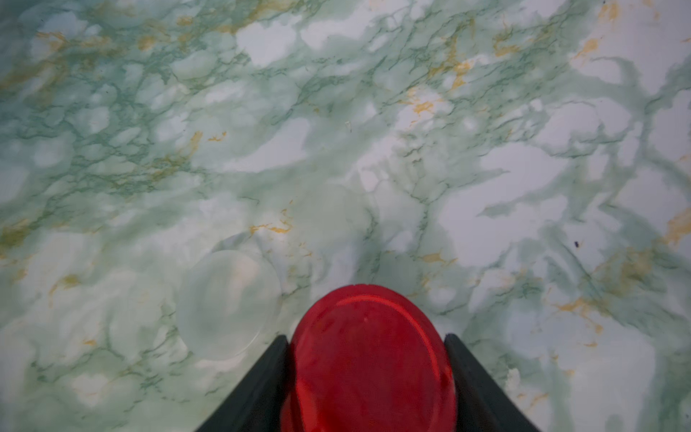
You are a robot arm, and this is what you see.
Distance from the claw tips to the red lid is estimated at 1.0 inches.
